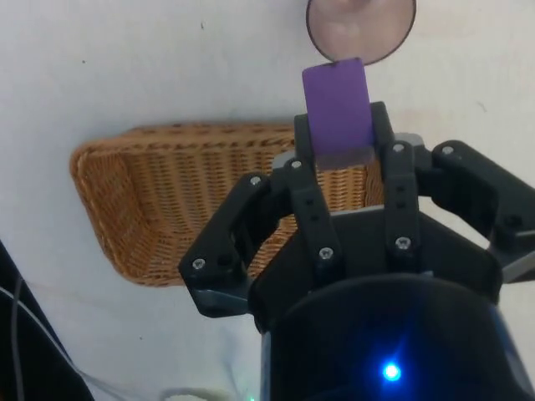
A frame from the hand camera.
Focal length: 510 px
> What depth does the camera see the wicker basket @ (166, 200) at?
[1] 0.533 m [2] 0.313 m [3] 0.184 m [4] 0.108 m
[1] 0.533 m
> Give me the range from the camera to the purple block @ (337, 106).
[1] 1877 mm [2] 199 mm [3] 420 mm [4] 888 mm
[2] 199 mm
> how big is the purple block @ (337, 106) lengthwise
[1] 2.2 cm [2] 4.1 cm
[2] 4.1 cm
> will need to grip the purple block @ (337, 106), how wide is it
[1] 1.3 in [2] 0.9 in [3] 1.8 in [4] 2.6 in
[2] 0.9 in
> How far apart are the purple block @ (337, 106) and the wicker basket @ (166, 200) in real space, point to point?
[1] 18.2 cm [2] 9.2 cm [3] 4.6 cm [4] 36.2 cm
[4] 36.2 cm
